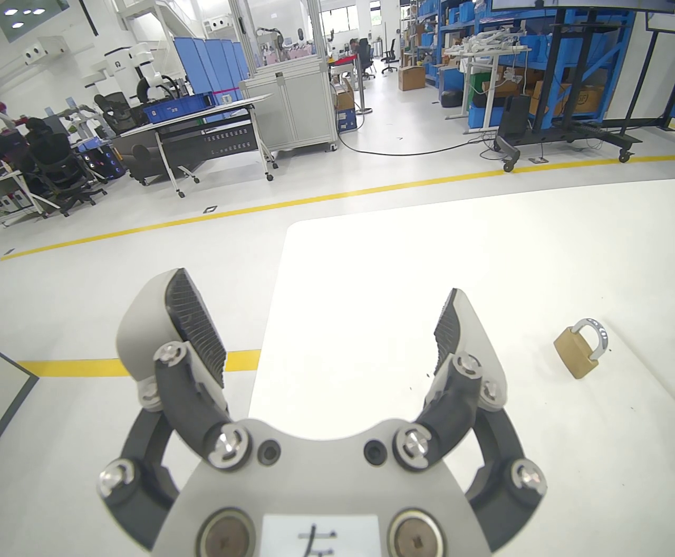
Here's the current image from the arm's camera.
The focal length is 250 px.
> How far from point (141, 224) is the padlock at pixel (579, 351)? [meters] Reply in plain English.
I'd say 3.17 metres.
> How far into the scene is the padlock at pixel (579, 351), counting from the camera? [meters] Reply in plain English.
Looks like 0.24 metres.
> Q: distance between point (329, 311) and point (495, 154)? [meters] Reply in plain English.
Looks like 2.68 metres.
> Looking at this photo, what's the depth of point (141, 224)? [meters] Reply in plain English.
It's roughly 2.48 metres from the lens.
